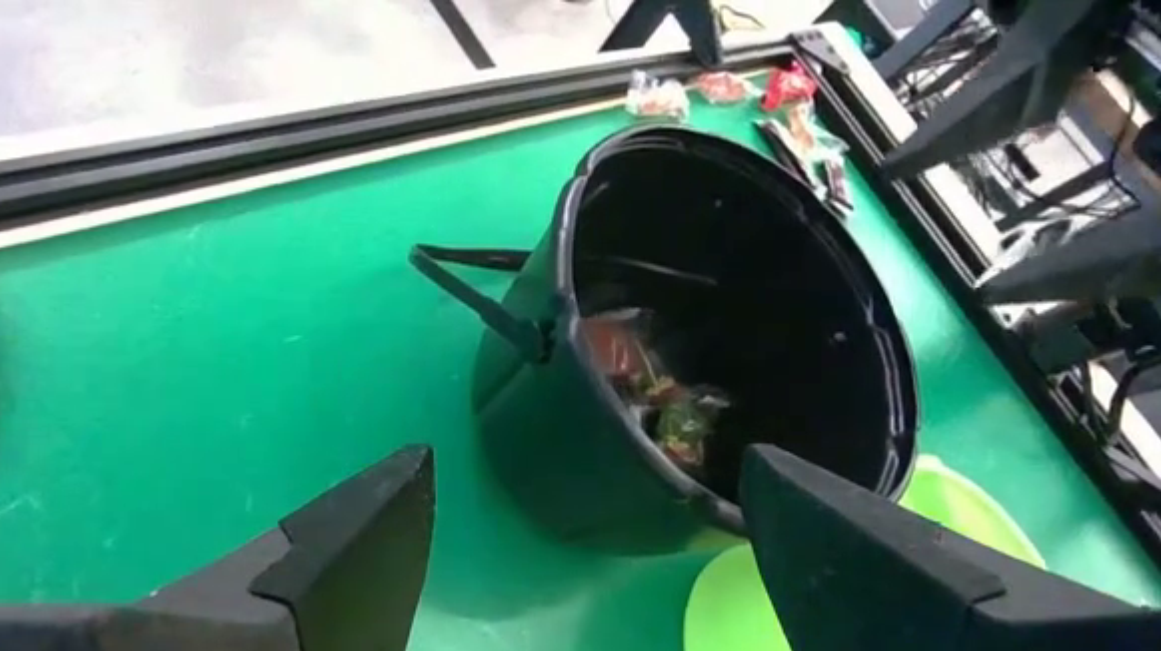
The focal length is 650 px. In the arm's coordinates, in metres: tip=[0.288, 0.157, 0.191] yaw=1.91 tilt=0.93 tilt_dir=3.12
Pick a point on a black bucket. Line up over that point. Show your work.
Black bucket: pixel (690, 228)
Where the gripper would land: (359, 622)
Gap right in the picture ≈ 0.124 m
Gap up in the picture ≈ 0.184 m
Picture right, in the arm's axes = (cos(yaw), sin(yaw)) = (cos(1.91), sin(1.91)) = (-0.333, 0.943)
Picture up, in the arm's axes = (-sin(yaw), cos(yaw)) = (-0.943, -0.333)
Move = gap right × picture right + gap up × picture up = 0.124 × (-0.333, 0.943) + 0.184 × (-0.943, -0.333) = (-0.215, 0.056) m
New position = tip + move = (0.288, 0.157) + (-0.215, 0.056) = (0.073, 0.213) m
Distance to move = √((-0.215)² + 0.056²) = 0.222 m
Lined up before the move (within 0.02 m)? 0.222 ≥ 0.02, so no
